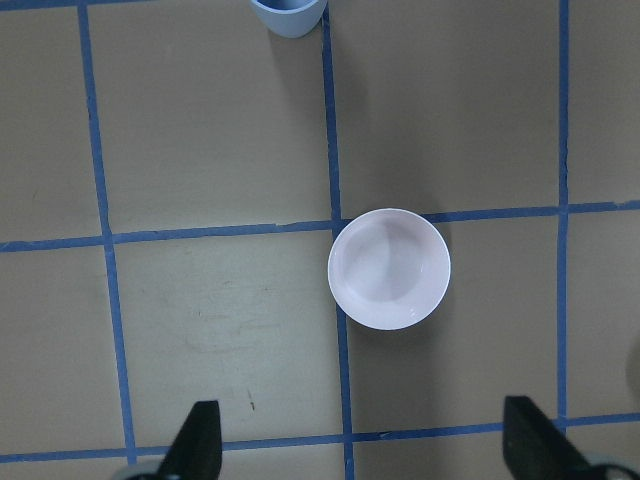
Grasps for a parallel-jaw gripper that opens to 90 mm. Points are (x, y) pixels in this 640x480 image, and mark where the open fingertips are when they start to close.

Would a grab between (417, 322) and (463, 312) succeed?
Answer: No

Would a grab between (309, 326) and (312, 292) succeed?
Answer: No

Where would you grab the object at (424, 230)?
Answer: [[402, 248], [436, 219]]

